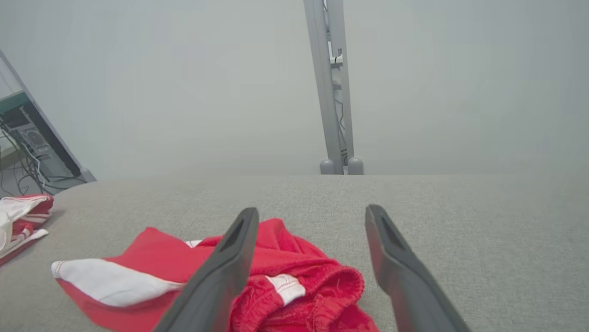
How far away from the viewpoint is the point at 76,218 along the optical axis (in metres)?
0.444

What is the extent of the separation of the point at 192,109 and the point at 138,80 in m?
0.157

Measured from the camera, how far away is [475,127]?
536mm

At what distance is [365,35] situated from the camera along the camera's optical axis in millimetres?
517

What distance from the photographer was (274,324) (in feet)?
0.636

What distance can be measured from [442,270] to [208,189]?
34.7 cm

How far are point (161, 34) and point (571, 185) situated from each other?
2.609ft

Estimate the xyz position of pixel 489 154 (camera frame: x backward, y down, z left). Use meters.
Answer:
(-0.555, -0.026, -0.425)

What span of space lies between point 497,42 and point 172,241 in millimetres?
593

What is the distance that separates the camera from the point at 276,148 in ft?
2.367

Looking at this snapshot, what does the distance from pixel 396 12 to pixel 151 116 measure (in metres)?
0.680

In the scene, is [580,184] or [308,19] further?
[308,19]

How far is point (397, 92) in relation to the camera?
1.817 feet

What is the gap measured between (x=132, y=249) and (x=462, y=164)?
641mm

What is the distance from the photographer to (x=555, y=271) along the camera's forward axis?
21.2 centimetres

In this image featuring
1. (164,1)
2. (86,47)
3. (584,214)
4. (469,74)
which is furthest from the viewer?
(86,47)

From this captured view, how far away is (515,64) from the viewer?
1.484 ft

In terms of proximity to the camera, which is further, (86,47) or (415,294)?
(86,47)

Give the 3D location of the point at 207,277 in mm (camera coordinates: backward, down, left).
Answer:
(-69, 29, 22)

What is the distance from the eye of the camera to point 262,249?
238 millimetres

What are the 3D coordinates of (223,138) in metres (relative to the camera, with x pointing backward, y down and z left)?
(-0.752, -0.076, 0.196)

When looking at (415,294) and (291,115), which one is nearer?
(415,294)

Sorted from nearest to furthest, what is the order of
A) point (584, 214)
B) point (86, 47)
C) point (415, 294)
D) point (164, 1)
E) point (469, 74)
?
1. point (415, 294)
2. point (584, 214)
3. point (469, 74)
4. point (164, 1)
5. point (86, 47)
